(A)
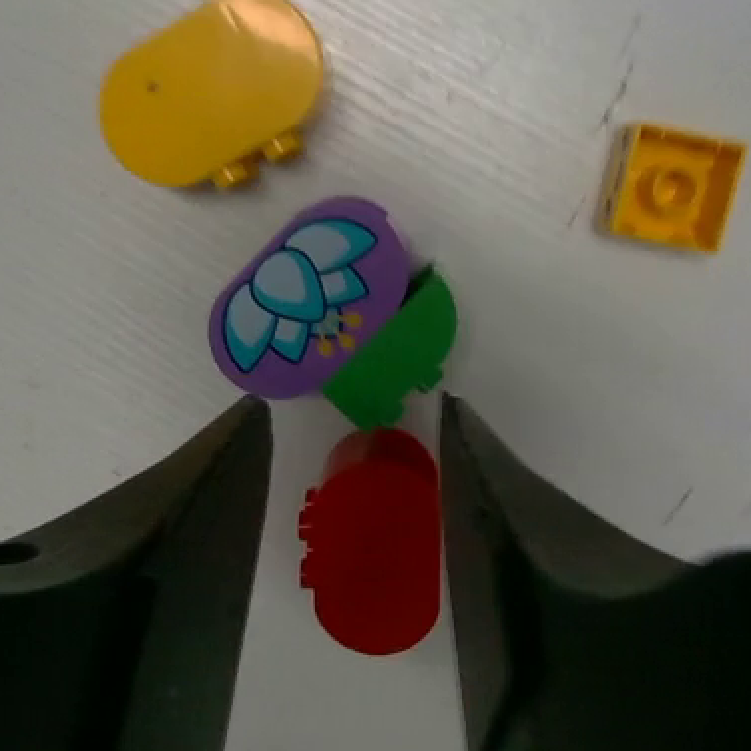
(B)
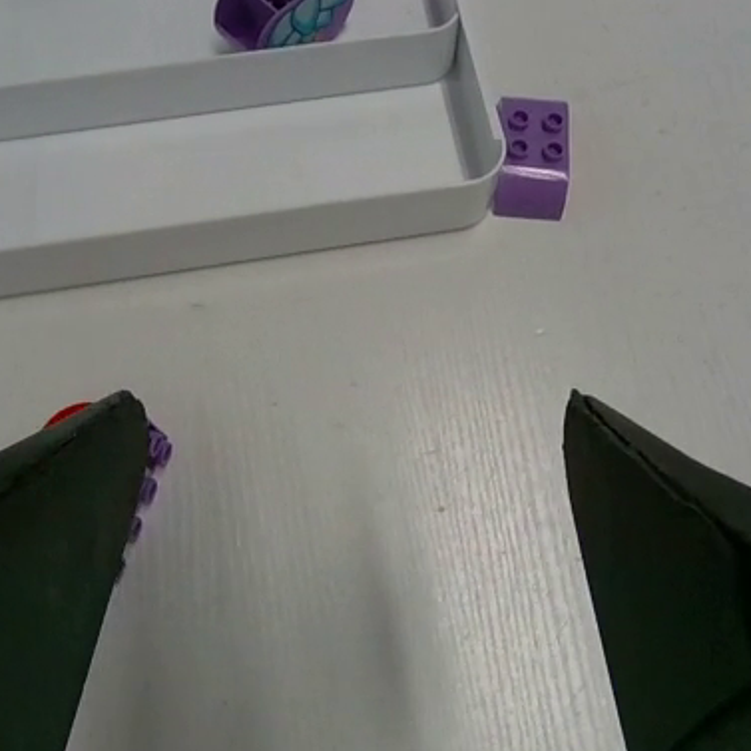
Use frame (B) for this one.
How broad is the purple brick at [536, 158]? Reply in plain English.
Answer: The estimated width of the purple brick at [536, 158] is 29 millimeters.
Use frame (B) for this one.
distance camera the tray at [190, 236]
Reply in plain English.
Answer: Seen from the camera, the tray at [190, 236] lies at a depth of 328 millimeters.
